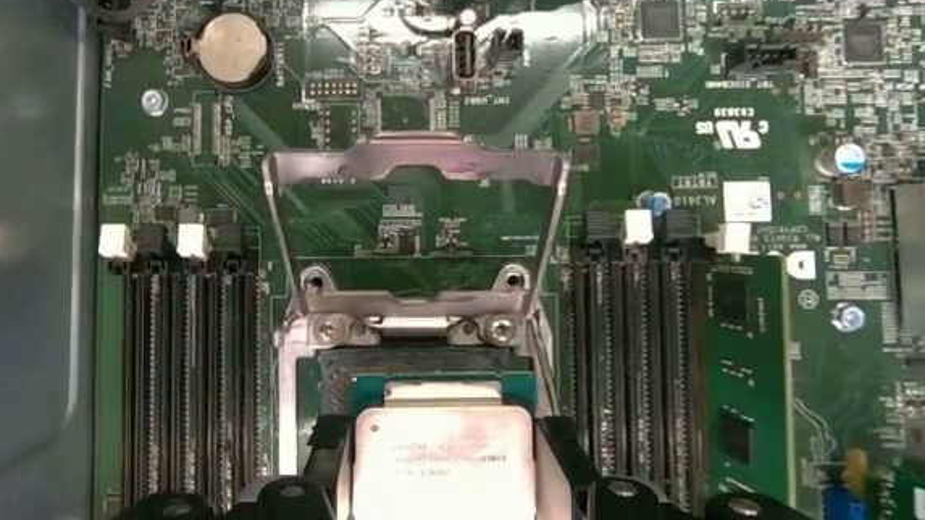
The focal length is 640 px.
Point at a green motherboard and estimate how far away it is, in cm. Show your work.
Position in the image: (733, 328)
Edges: (102, 249), (914, 262)
Apparent size = sqrt((914 - 102)^2 + (262 - 249)^2) = 812 px
Actual size: about 21.8 cm
Distance = focal length * actual size / apparent size = 640 * 21.8 / 812 = 17.2 cm
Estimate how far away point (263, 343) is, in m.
0.177
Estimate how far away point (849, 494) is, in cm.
16.6
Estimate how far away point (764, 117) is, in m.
0.181
